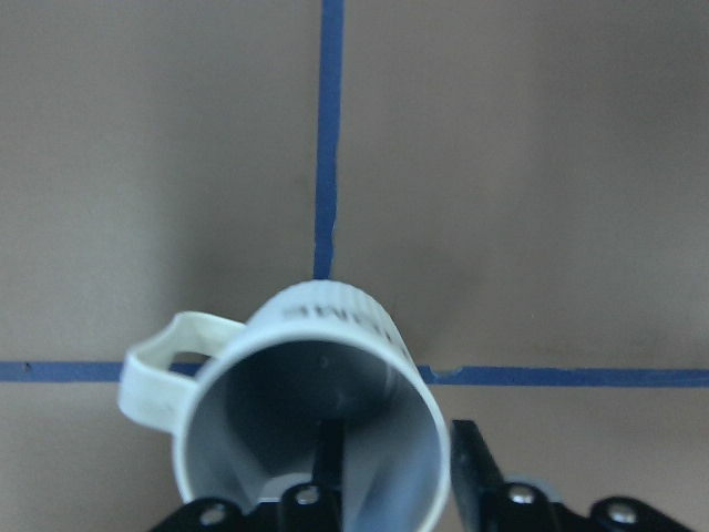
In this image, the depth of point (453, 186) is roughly 24.8 centimetres.
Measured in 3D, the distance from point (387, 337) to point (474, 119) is 12.1 centimetres.
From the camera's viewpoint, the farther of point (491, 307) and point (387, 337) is point (491, 307).
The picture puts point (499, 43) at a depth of 23.9 centimetres.
